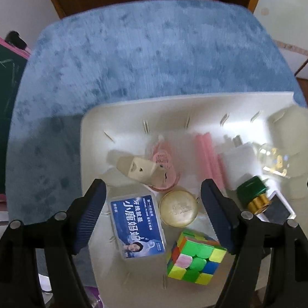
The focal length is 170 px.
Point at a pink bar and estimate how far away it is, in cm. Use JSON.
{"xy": [206, 157], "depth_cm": 22.2}
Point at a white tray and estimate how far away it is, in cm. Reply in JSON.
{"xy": [85, 147], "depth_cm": 17.0}
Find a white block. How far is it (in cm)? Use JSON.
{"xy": [237, 157], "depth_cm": 20.5}
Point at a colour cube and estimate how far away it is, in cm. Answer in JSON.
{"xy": [195, 257], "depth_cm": 15.4}
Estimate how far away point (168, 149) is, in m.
0.241
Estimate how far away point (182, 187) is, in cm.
22.7
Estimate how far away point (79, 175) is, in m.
0.239
